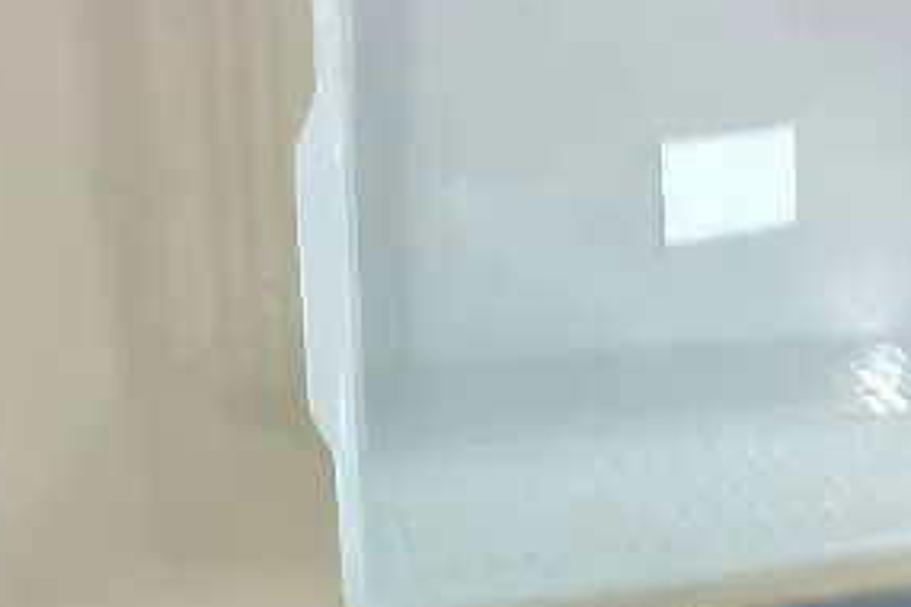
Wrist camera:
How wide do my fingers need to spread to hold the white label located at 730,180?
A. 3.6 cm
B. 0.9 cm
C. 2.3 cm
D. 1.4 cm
A.

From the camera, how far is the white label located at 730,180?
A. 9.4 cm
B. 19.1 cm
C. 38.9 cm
C.

